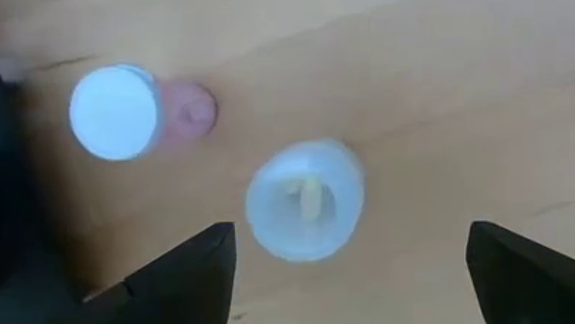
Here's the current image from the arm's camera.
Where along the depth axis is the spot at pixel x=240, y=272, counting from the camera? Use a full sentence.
Measured from the camera, the spot at pixel x=240, y=272 is 202 millimeters away.
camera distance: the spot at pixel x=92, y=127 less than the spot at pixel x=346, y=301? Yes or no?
yes
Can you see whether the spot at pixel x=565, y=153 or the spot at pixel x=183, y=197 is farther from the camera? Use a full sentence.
Between the spot at pixel x=565, y=153 and the spot at pixel x=183, y=197, the more distant from the lens is the spot at pixel x=183, y=197.
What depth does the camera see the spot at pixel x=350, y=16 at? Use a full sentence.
By my estimate, the spot at pixel x=350, y=16 is 184 millimeters from the camera.
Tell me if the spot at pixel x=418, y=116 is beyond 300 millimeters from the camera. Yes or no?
no
